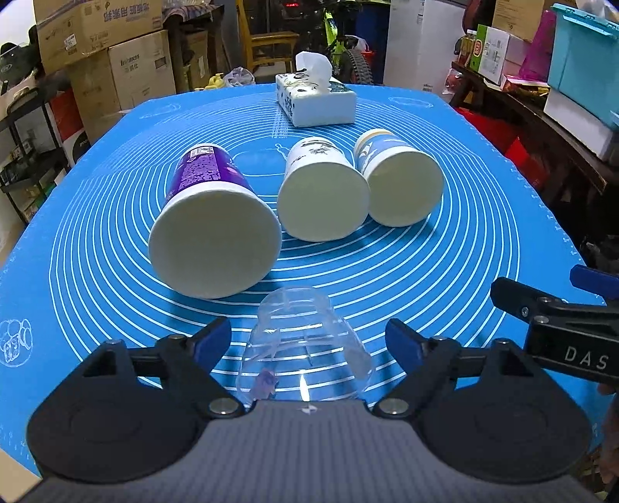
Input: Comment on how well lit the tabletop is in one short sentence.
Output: The tabletop is brightly and clearly lit.
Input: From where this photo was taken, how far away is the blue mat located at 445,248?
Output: 22.1 cm
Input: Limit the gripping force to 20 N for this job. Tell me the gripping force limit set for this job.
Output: 20 N
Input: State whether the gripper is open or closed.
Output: It is open.
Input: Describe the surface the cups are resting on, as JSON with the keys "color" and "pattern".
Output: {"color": "blue", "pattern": "thin white curved lines"}
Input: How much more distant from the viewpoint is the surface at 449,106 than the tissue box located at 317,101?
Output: 14.1 cm
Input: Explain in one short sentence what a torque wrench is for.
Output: A torque wrench tightens a fastener to a chosen torque.
